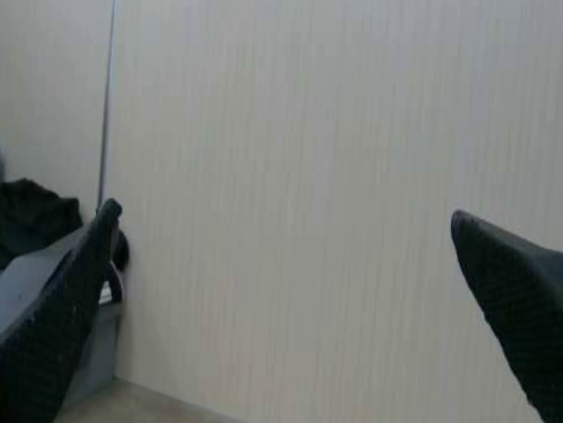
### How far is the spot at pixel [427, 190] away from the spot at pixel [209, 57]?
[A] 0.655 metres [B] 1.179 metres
[A]

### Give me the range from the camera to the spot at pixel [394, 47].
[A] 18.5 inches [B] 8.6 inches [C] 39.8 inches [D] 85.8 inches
[C]

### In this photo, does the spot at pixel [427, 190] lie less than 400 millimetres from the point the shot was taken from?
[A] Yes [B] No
[B]

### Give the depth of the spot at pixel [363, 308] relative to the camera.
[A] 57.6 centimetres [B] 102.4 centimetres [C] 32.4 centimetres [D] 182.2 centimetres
[B]

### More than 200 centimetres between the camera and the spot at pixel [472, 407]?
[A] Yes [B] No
[B]

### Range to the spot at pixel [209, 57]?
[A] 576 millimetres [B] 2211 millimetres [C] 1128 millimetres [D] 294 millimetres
[C]

